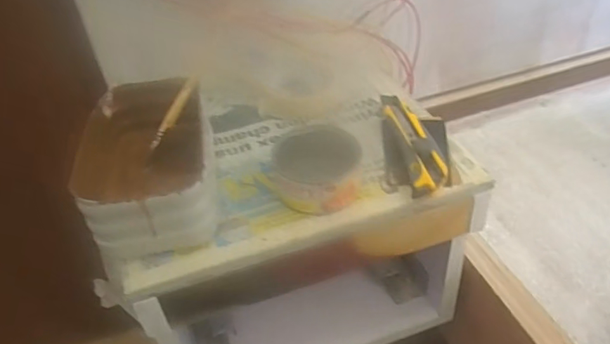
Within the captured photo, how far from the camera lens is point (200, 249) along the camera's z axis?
0.438 m

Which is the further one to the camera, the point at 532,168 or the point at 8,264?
the point at 8,264

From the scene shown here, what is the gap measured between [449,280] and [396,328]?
0.109 meters

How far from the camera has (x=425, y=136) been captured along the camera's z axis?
1.686 feet

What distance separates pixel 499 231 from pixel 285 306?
0.314m

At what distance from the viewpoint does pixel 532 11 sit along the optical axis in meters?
0.827

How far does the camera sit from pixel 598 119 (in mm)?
864

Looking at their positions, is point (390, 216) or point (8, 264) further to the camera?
point (8, 264)

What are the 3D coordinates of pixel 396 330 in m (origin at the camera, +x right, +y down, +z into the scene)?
(0.122, 0.211, 0.658)

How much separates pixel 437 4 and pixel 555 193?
34.2 cm

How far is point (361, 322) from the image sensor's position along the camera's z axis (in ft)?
2.189

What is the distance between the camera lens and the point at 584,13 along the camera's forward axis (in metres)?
0.894

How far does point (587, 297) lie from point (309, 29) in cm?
48.0

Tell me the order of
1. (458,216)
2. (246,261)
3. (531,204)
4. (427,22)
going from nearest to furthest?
1. (246,261)
2. (458,216)
3. (531,204)
4. (427,22)

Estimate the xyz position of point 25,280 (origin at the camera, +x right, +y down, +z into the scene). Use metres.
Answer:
(-0.567, 0.220, 1.002)

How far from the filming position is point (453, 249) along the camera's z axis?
0.570m

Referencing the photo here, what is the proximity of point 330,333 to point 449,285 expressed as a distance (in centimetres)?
17.2

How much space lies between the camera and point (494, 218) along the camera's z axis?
0.710 meters

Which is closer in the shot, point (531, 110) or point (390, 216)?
point (390, 216)

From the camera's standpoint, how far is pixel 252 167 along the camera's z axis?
20.26 inches

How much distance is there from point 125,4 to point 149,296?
0.389m

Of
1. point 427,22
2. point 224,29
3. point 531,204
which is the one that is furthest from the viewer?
point 427,22

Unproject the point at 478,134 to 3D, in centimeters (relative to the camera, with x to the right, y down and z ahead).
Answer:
(30.3, -6.6, 86.5)
